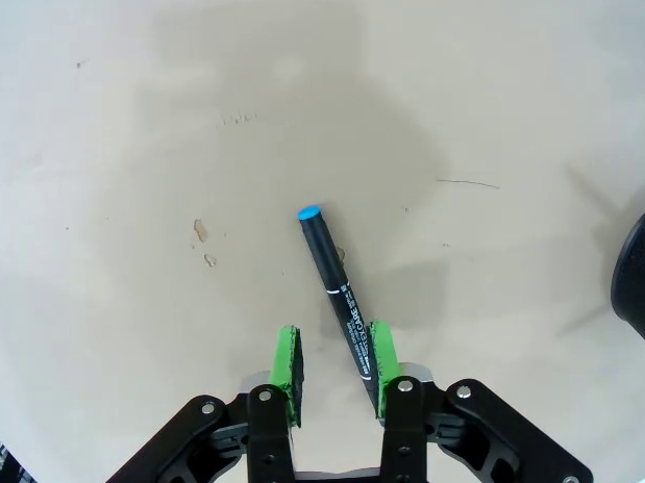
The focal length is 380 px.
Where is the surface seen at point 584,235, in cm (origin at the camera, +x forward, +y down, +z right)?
(15.4, -0.3, 12.8)

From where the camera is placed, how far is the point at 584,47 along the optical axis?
11.9cm

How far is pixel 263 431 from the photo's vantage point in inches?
3.47

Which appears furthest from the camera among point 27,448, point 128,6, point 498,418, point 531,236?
point 27,448

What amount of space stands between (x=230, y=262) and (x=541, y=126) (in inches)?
5.74

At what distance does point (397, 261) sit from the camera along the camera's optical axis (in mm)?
160

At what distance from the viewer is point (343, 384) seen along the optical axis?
0.619ft

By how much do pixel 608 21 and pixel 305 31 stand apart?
13.7 centimetres

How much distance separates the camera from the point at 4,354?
0.194 m

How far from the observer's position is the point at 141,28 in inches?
4.74

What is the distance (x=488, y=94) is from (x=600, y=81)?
0.199ft

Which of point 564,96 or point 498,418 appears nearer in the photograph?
point 498,418

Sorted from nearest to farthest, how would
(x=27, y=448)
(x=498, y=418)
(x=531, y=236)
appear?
(x=498, y=418), (x=531, y=236), (x=27, y=448)

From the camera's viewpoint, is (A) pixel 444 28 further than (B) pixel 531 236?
No

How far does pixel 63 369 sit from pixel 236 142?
188 millimetres

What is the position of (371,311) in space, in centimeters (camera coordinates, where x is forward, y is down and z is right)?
(17.0, 3.2, 2.2)

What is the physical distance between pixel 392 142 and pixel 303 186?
0.039 meters

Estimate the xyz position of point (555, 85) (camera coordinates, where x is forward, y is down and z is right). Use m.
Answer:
(0.127, -0.065, 0.098)

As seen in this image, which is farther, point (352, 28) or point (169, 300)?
point (169, 300)

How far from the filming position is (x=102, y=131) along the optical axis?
13.7cm

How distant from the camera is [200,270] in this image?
0.162 m

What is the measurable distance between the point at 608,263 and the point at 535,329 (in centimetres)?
5.4

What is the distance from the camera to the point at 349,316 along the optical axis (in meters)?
0.160
